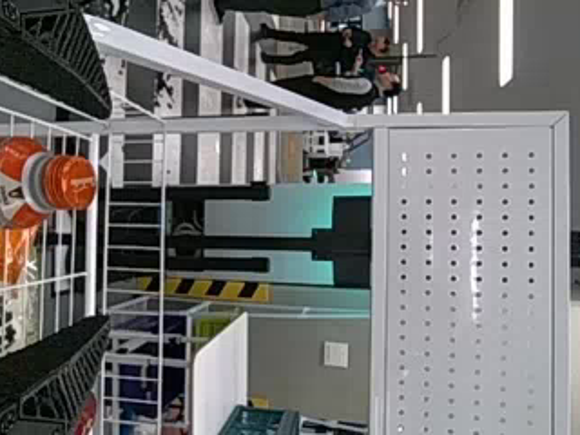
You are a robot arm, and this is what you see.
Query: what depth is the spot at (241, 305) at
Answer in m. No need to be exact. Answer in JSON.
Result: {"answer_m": 2.13}
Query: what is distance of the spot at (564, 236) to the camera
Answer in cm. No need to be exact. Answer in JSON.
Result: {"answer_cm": 41}
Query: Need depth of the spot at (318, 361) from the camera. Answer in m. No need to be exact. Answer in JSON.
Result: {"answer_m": 2.10}
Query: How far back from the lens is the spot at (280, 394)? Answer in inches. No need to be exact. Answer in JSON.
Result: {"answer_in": 84}
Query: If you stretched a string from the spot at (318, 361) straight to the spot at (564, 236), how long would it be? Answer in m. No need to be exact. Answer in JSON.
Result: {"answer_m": 1.86}
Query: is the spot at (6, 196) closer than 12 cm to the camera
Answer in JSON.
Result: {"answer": false}
